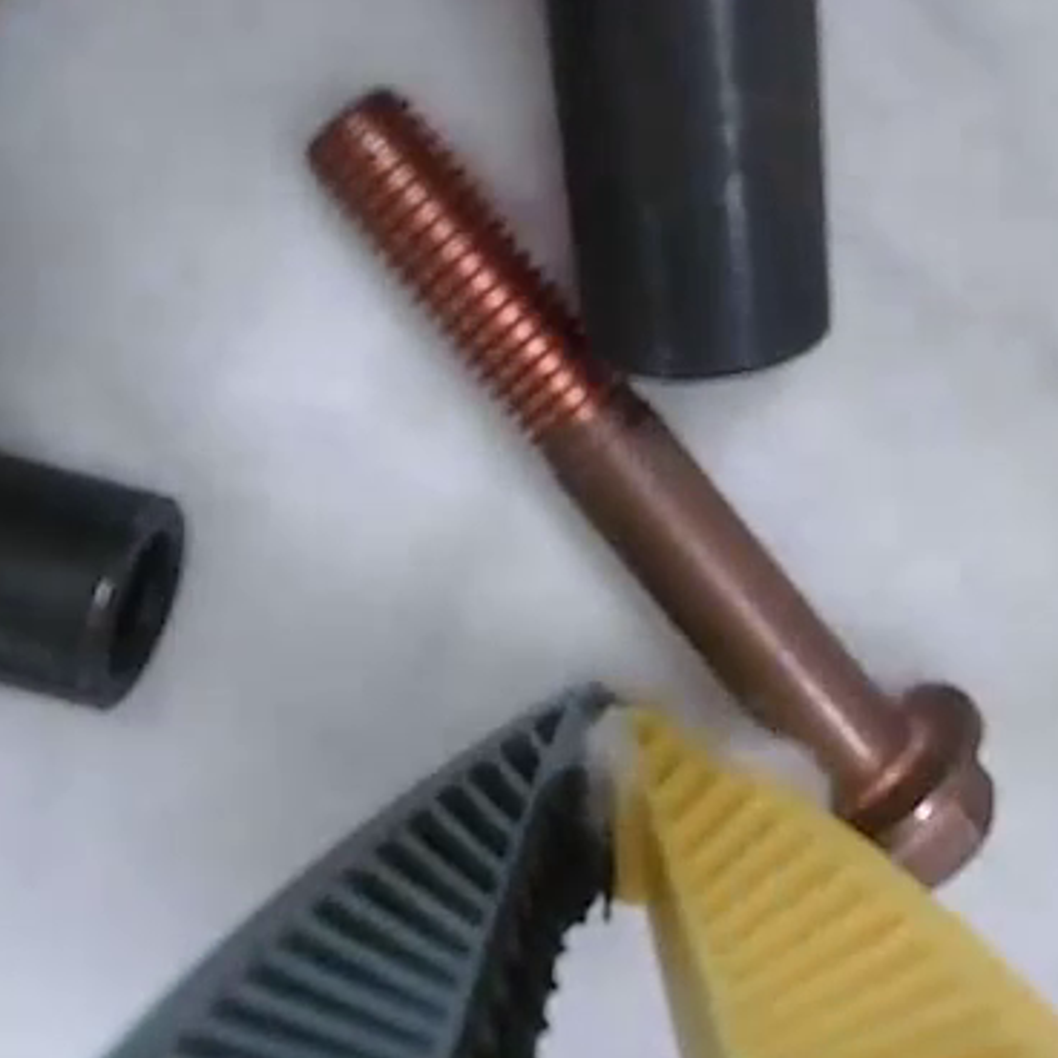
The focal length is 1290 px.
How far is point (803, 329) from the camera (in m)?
0.097
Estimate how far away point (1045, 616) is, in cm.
12.1
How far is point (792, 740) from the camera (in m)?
0.116
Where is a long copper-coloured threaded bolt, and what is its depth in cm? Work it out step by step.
Pixel: (898, 757)
Opposite edges: (321, 136), (982, 839)
Size in the image = √((982 − 321)² + (839 − 136)²) = 965 px
Actual size ≈ 8.2 cm
Depth = focal length × actual size / size in the image = 1290 × 8.2 / 965 = 11.0 cm
